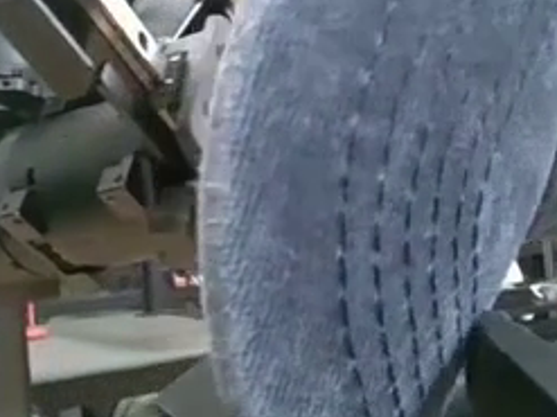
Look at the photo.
From the lens, point (x=84, y=149) is about 236 millimetres away.
From the look of it, point (x=546, y=46) is 93 millimetres from the camera.
Of point (x=400, y=343) and point (x=89, y=350), the more distant from the viewpoint is point (x=89, y=350).
Of point (x=262, y=77) and point (x=540, y=201), the one sitting further away is point (x=540, y=201).
The z-distance from the camera to point (x=244, y=262) is 73 millimetres.
The direct distance between point (x=84, y=149) and point (x=400, y=343) works out to 168 millimetres.
distance from point (x=89, y=350) to point (x=540, y=201) is roughly 1265 millimetres
